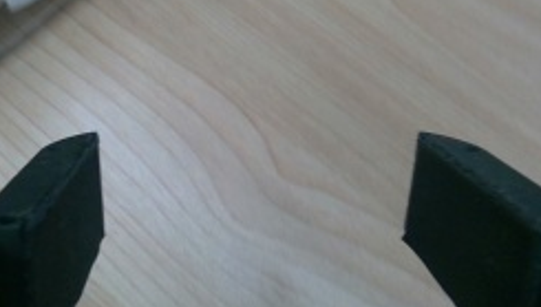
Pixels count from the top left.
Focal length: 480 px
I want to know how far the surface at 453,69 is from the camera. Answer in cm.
21.9 centimetres
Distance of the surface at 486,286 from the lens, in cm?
8.2 centimetres
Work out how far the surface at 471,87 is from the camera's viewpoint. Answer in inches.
8.5 inches
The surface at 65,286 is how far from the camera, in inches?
3.0 inches
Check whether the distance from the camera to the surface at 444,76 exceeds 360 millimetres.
No
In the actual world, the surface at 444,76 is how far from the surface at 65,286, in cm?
18.6 centimetres
